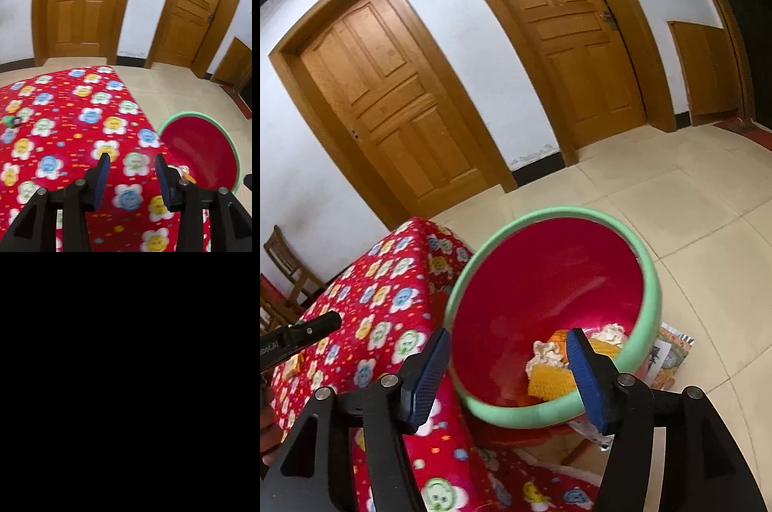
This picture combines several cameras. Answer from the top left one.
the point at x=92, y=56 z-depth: 58.4 inches
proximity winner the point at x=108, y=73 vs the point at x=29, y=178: The point at x=29, y=178
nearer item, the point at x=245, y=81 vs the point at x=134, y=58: The point at x=134, y=58
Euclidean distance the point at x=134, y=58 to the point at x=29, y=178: 60.4 inches
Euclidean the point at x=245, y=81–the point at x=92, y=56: 103.2 inches
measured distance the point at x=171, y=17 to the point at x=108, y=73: 61.1 inches
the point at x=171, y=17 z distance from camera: 45.5 inches
